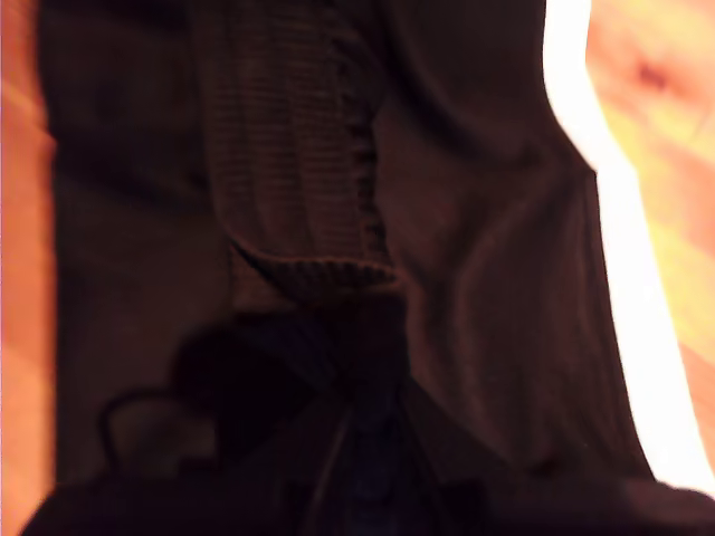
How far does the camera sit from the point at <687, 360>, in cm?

Around 24.7 cm.

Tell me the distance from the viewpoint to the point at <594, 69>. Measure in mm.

Around 302 mm.

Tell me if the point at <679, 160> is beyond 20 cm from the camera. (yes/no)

Yes.

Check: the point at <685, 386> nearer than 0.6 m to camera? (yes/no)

Yes.

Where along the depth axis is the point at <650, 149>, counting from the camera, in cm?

Around 28.5 cm.

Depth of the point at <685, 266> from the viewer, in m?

Around 0.263 m.

